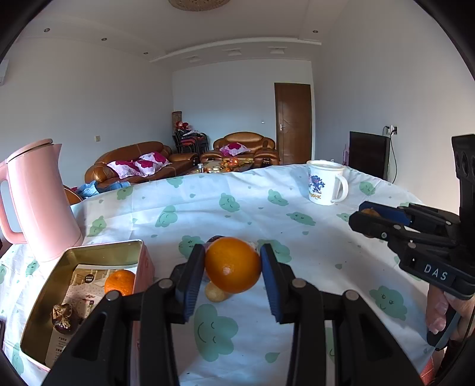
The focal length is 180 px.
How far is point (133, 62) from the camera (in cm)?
240.4
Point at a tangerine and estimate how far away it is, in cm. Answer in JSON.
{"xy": [231, 262], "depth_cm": 10.4}
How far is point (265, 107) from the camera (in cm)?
382.5
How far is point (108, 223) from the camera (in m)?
0.34
